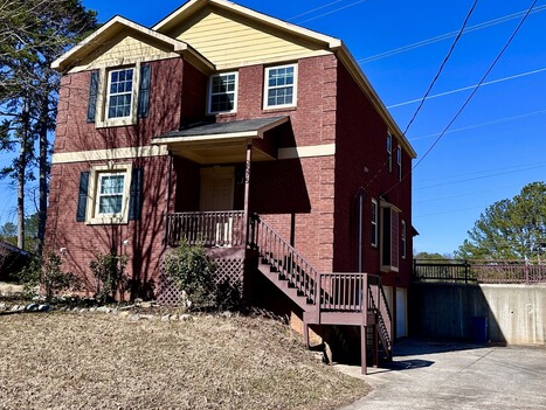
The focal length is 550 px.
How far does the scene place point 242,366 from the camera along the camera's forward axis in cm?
1019

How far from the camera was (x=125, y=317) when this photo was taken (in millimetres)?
13087

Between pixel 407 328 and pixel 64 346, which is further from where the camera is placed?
pixel 407 328

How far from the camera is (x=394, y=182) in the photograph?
72.6 ft

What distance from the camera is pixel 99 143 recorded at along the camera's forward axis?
16.9 meters

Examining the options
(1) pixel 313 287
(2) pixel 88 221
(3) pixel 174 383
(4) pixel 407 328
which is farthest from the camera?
(4) pixel 407 328

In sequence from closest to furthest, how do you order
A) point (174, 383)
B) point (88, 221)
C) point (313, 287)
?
point (174, 383), point (313, 287), point (88, 221)

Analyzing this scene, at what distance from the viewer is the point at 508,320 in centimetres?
2275

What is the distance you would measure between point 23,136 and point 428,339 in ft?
78.5

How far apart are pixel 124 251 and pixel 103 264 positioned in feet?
2.20

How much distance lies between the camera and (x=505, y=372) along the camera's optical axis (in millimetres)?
14130

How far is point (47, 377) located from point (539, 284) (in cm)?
2057

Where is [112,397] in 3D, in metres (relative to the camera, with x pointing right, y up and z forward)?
(-2.39, -2.89, 8.28)

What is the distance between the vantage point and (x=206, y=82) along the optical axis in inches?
672

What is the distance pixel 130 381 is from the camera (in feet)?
29.2

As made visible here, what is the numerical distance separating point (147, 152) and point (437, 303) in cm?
1487

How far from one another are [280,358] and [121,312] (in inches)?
182

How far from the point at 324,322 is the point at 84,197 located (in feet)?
28.0

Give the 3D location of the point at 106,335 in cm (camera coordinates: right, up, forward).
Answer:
(-334, -264, 1117)

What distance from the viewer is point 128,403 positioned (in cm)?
816

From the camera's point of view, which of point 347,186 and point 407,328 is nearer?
point 347,186

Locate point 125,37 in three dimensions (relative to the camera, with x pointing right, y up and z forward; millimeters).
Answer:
(-4514, 5134, 16931)

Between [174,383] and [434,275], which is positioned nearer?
[174,383]
